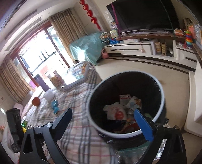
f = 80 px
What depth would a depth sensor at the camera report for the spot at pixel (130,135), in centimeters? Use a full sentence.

From the viewpoint of this photo, the spot at pixel (130,135) is 11 centimetres away.

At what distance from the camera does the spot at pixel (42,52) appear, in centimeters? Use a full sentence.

By my estimate, the spot at pixel (42,52) is 267 centimetres from the camera.

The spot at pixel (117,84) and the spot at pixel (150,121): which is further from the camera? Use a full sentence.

Ranking the spot at pixel (117,84) and the spot at pixel (150,121) by depth, the farther comes out as the spot at pixel (117,84).

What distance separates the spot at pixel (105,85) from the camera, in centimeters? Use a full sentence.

Seen from the camera, the spot at pixel (105,85) lies at a depth of 26 centimetres.

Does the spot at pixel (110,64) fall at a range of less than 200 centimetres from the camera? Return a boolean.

true

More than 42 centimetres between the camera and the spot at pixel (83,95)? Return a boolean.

false

